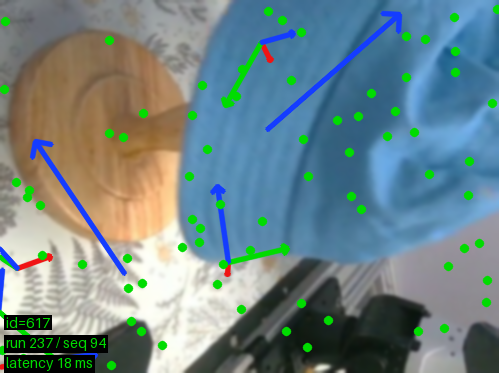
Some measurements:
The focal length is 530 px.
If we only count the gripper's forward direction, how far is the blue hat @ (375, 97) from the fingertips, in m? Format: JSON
{"result_m": 0.113}

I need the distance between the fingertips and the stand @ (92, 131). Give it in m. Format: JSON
{"result_m": 0.282}

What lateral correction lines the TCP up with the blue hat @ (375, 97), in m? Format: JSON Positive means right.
{"right_m": 0.028}

